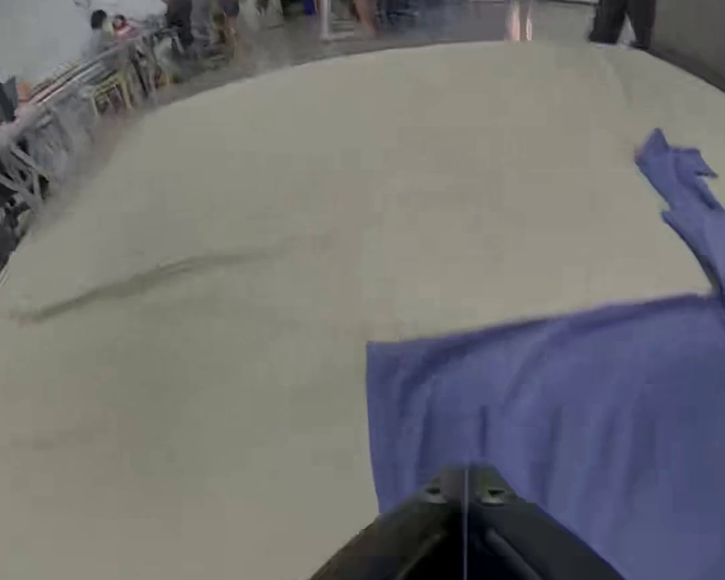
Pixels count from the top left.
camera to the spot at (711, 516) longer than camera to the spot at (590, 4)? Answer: No
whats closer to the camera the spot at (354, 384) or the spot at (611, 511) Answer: spot at (611, 511)
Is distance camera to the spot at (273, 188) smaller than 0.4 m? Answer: No
